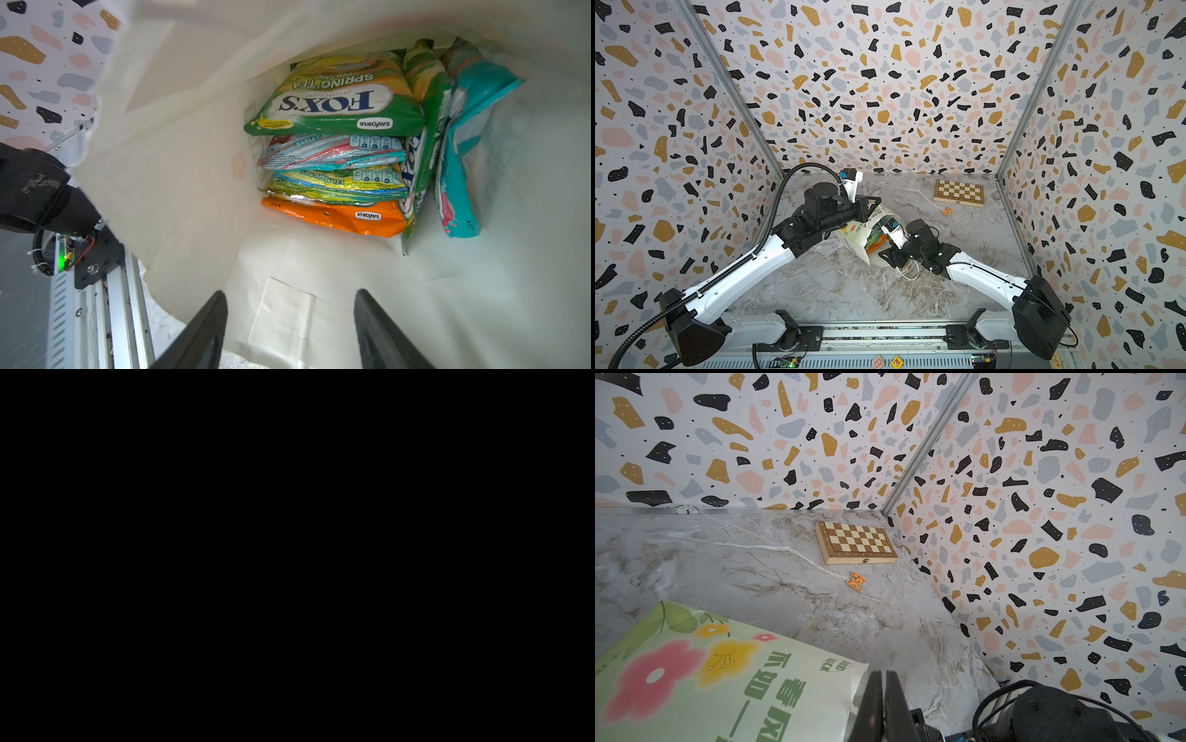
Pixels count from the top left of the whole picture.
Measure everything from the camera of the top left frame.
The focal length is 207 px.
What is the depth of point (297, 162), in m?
0.191
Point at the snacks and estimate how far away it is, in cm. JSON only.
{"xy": [335, 144], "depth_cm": 18.1}
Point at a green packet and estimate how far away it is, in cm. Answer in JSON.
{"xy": [335, 95], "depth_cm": 17.3}
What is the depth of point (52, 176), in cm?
26.8
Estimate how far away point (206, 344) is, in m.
0.072
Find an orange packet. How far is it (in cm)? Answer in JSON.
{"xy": [335, 217], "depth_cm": 19.4}
